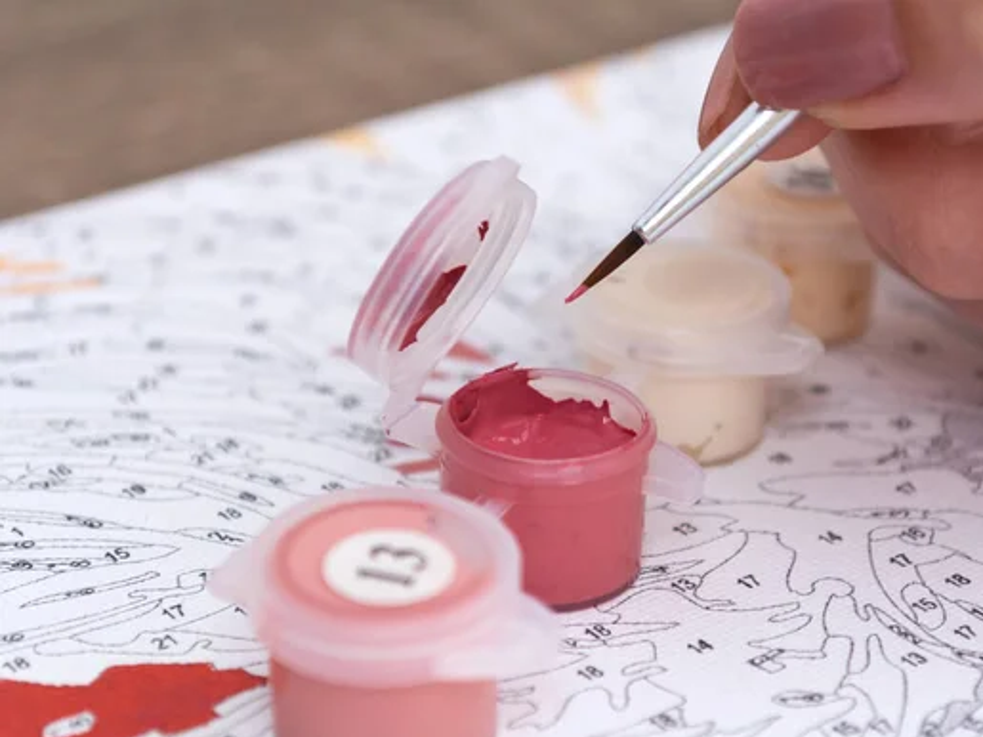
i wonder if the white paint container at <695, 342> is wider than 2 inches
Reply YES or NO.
NO
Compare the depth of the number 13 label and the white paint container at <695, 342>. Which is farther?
the white paint container
